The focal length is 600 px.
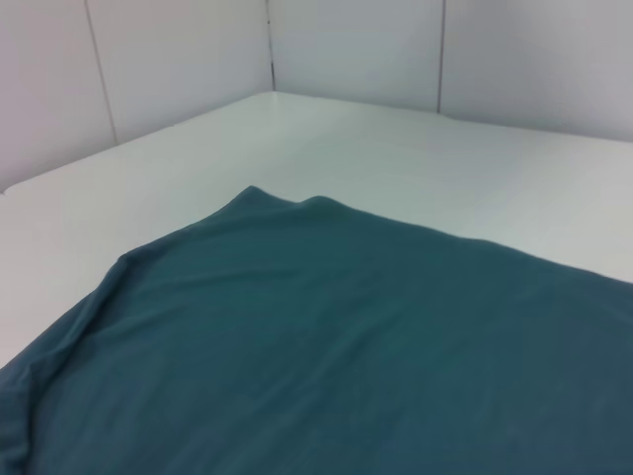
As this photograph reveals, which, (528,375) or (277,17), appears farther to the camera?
(277,17)

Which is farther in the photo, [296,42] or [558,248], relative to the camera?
[296,42]

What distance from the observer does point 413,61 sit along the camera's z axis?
3.390 ft

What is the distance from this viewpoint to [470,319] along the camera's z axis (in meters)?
0.517

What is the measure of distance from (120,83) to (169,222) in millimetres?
382

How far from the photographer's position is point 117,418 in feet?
1.420

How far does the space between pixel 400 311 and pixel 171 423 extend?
216 millimetres

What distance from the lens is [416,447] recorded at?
39.6cm

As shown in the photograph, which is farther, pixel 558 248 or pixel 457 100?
pixel 457 100

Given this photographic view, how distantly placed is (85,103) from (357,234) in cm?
55.1

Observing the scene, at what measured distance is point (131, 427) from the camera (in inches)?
16.72

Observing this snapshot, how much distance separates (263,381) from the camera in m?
0.460

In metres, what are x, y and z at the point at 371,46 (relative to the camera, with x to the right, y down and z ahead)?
(0.087, -0.345, 1.073)

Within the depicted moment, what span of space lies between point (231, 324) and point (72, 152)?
23.18 inches

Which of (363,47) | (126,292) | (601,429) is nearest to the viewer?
(601,429)

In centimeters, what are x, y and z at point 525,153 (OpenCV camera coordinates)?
(28.8, -12.2, 85.7)

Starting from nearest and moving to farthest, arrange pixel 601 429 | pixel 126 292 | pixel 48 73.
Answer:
pixel 601 429 → pixel 126 292 → pixel 48 73

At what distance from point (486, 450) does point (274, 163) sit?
0.584 m

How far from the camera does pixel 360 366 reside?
1.540 feet

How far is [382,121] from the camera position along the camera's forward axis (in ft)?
3.408

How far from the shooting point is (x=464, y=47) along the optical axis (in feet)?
3.169

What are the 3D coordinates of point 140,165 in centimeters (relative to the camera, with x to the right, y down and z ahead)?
(-27.7, -11.2, 91.8)

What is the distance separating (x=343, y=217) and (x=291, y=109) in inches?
19.67
